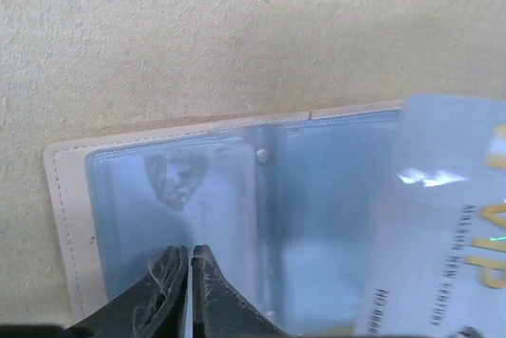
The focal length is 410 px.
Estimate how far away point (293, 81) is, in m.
0.163
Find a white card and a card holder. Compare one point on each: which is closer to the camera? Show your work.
White card: at (500, 162), depth ≈ 10.3 cm
Card holder: at (259, 190), depth ≈ 16.5 cm
Comparison: 10.3 < 16.5
Answer: white card
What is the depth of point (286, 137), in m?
0.163
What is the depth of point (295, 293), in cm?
18.2
